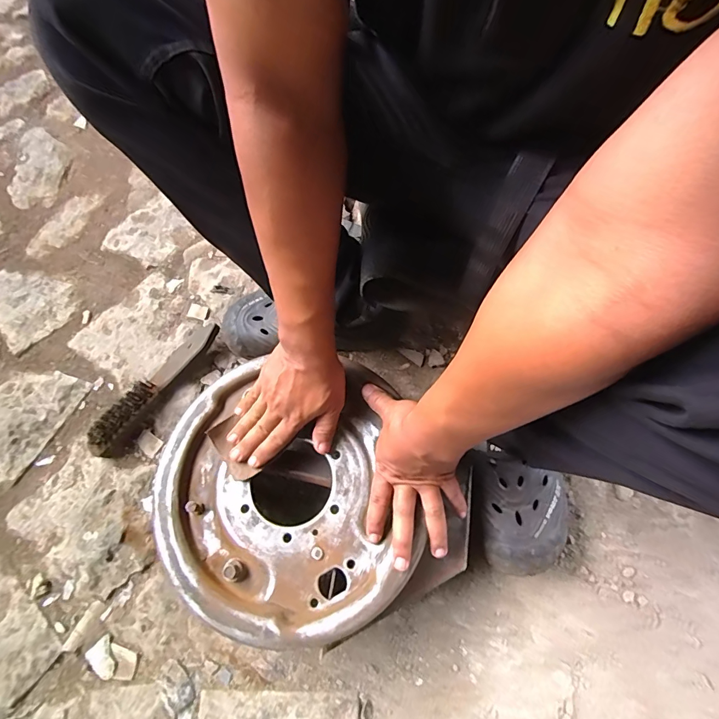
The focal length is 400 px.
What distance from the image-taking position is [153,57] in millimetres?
285

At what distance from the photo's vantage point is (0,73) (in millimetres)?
863

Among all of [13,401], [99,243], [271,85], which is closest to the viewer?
[271,85]

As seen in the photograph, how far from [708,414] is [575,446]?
111mm

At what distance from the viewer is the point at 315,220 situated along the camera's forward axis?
0.32m

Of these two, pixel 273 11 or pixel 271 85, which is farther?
pixel 271 85

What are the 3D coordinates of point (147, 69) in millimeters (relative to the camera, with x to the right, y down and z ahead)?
(-153, -209, 291)

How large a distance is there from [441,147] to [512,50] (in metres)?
0.14

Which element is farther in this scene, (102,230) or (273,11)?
(102,230)

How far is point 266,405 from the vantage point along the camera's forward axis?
441 millimetres

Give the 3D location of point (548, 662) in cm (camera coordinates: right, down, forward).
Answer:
(21.1, 34.0, 45.2)

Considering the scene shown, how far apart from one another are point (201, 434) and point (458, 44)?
43.2 cm

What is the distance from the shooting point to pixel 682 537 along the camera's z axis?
482mm

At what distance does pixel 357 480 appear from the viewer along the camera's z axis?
440 mm

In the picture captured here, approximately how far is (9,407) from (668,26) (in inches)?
30.29

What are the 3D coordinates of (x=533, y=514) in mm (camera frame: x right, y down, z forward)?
(193, 172, 449)

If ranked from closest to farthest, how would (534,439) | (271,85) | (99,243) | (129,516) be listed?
1. (271,85)
2. (534,439)
3. (129,516)
4. (99,243)

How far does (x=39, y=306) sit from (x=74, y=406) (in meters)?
0.20

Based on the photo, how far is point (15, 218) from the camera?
72.9cm

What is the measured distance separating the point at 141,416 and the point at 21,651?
28.8cm

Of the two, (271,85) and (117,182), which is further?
(117,182)

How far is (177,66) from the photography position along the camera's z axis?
0.953ft

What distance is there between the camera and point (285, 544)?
1.384ft
